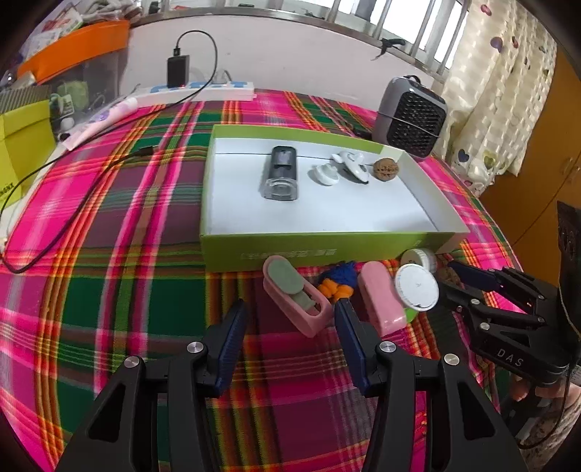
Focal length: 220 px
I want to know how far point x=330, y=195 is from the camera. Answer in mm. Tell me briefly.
Roughly 205 millimetres.
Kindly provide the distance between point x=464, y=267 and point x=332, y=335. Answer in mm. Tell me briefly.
About 144 millimetres.
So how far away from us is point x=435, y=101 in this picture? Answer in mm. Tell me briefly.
Depth: 231 millimetres.
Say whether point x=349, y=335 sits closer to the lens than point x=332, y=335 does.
yes
